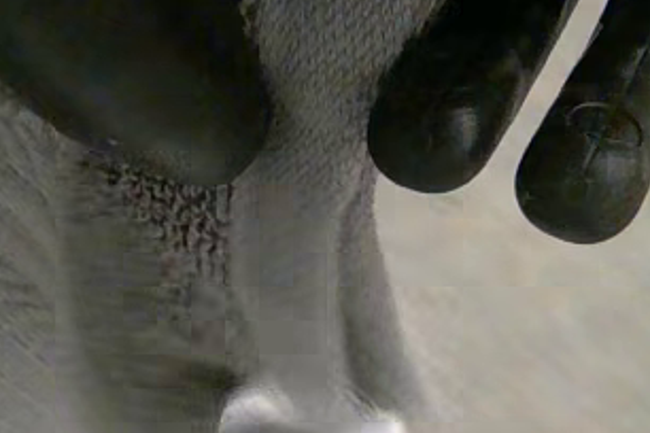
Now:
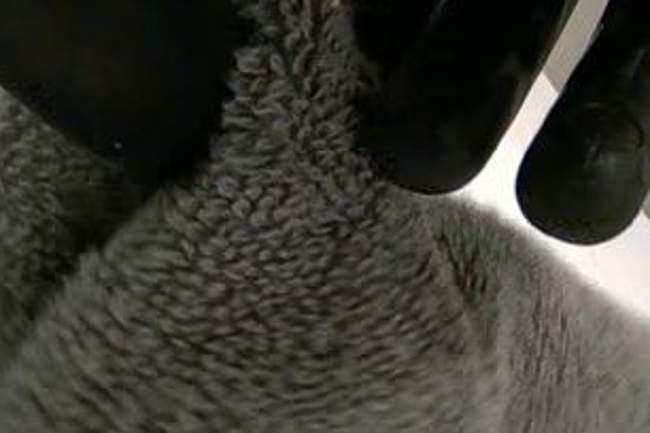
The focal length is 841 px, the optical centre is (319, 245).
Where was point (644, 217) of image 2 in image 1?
out of view
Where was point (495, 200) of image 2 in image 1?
out of view
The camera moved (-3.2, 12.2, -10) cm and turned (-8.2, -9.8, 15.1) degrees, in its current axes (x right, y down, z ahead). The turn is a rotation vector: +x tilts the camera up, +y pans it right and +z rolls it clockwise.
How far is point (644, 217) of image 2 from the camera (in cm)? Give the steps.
In image 1: out of view, so can't triangulate
Depth by eye ≈ 67.0 cm
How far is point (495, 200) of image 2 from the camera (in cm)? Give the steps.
In image 1: out of view, so can't triangulate
Depth by eye ≈ 49.9 cm
